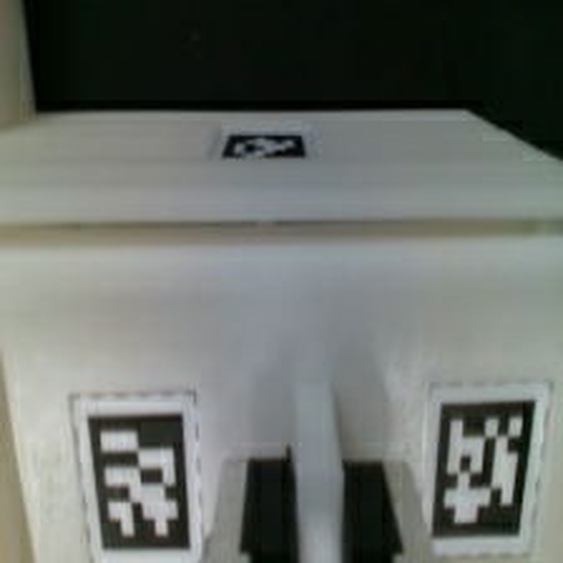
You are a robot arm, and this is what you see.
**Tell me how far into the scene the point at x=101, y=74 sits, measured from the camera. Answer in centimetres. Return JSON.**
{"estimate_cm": 12.2}

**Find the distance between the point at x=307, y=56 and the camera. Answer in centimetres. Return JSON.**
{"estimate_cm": 12.2}

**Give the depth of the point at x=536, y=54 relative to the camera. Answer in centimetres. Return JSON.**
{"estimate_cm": 12.3}

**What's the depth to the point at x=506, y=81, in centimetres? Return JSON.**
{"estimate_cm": 12.5}

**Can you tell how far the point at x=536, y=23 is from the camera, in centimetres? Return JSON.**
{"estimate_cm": 12.2}

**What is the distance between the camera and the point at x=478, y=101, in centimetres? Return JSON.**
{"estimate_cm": 12.7}

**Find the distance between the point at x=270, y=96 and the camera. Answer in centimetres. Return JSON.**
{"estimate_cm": 12.4}

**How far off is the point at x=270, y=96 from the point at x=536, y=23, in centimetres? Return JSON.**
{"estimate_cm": 8.3}

